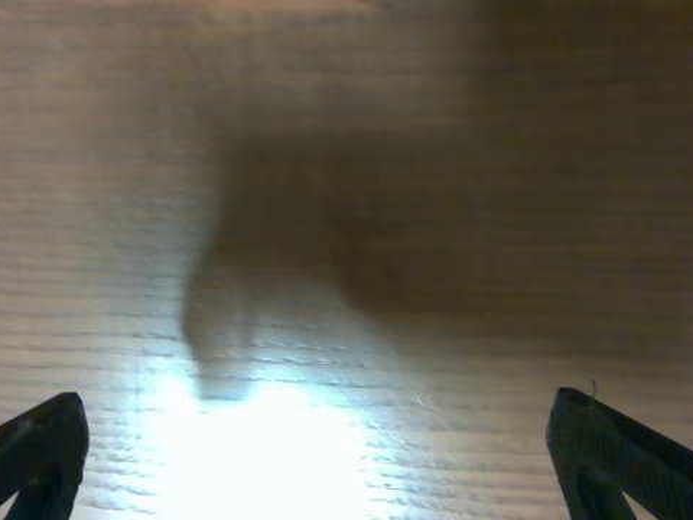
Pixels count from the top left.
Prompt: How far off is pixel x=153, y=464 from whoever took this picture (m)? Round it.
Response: 0.13 m

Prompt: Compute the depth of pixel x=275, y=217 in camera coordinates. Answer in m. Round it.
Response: 0.12 m

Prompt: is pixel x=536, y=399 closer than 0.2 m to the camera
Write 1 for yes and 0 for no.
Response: 1

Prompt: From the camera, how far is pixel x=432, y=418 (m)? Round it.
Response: 0.13 m

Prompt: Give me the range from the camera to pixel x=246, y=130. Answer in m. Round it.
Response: 0.12 m

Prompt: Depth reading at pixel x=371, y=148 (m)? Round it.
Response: 0.12 m

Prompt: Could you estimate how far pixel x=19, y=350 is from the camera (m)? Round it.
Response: 0.13 m

